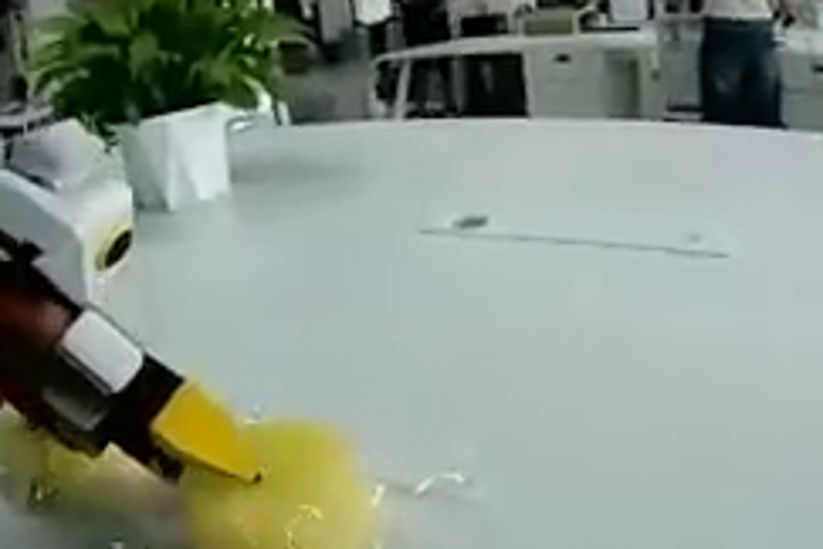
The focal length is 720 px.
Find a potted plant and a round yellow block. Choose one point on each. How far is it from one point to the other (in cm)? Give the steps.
Potted plant: pixel (147, 62), depth: about 76.7 cm
Round yellow block: pixel (282, 537), depth: about 26.5 cm
Difference across the image: about 50.2 cm
Depth difference = 76.7 - 26.5 = 50.2 cm
Distance = sqrt(difference across the image^2 + depth difference^2) = sqrt(50.2^2 + 50.2^2) = 71.0 cm
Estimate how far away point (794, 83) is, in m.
2.525
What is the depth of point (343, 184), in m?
0.908
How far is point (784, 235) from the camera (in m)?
0.588
